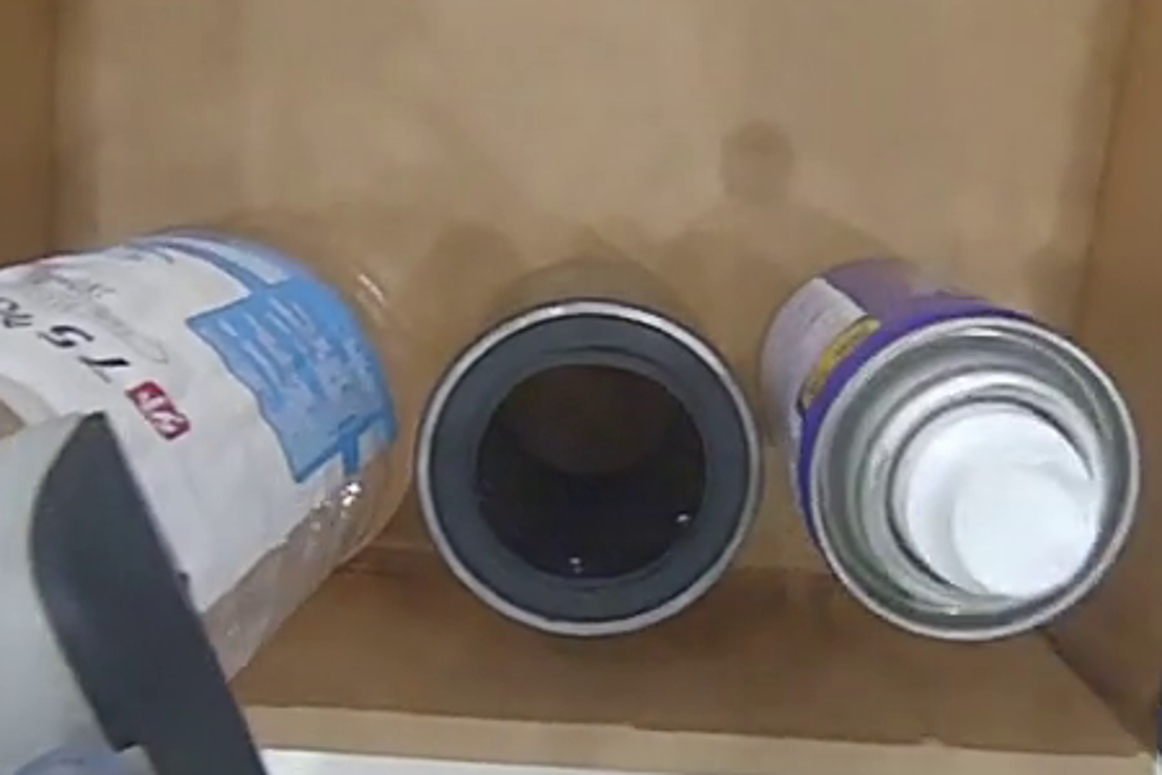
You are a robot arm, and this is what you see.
A straight line from the purple spray can near (974,479) to the black cylinder near (587,463) would be 3 inches long.
Between the black cylinder and the purple spray can, the lens is nearest to the purple spray can.
The real-world width of the black cylinder is close to 2 inches.
